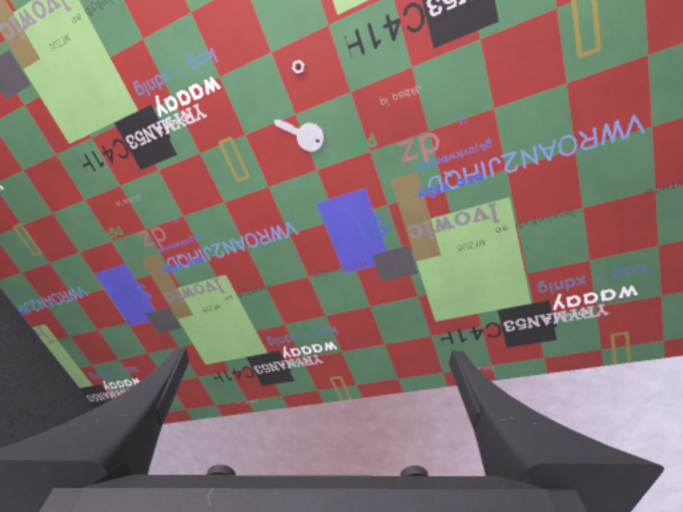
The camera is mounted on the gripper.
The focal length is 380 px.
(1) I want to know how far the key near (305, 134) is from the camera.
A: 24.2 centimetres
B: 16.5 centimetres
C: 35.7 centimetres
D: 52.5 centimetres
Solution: C
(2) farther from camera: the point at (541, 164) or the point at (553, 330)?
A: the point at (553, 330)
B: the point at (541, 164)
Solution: A
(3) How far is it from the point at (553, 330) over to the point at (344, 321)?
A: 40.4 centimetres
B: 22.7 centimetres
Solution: B
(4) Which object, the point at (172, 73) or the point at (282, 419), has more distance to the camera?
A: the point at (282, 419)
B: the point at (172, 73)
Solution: A
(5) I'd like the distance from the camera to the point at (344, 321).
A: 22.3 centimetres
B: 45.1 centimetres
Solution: B
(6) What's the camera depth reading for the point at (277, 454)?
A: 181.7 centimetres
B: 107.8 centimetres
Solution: A
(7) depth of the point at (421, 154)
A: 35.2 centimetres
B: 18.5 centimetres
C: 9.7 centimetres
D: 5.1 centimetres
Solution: A
